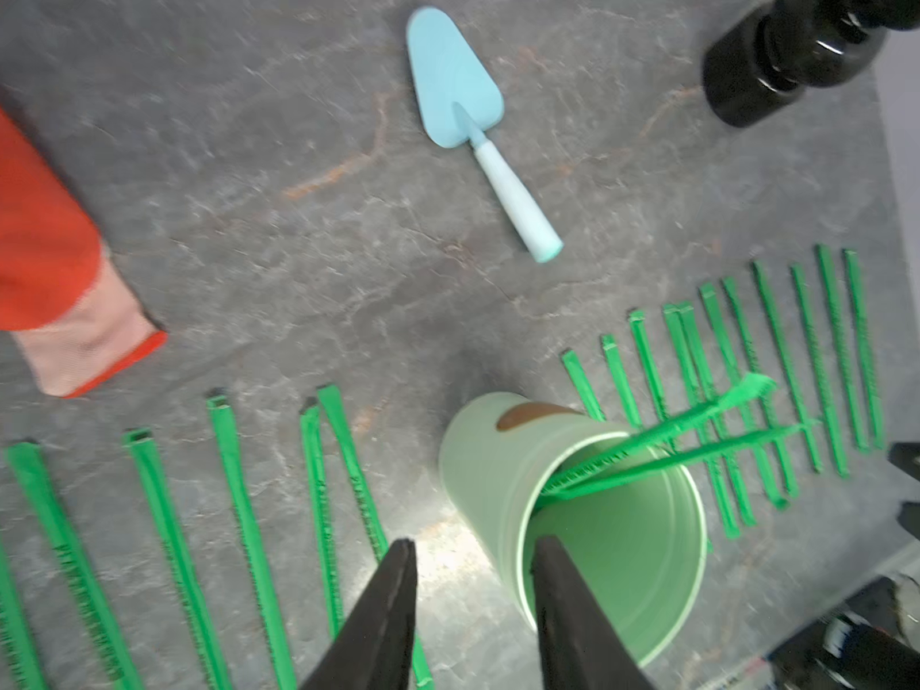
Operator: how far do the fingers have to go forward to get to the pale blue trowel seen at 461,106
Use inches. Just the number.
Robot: 11.9
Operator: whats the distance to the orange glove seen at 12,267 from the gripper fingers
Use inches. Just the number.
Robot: 12.9
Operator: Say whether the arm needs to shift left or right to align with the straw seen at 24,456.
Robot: left
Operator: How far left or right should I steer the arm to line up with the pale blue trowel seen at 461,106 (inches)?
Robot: left 0.2
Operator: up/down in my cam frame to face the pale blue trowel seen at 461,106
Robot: up
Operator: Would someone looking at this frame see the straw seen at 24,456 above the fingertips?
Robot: yes
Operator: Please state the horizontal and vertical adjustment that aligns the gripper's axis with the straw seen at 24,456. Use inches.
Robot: left 10.8, down 3.2
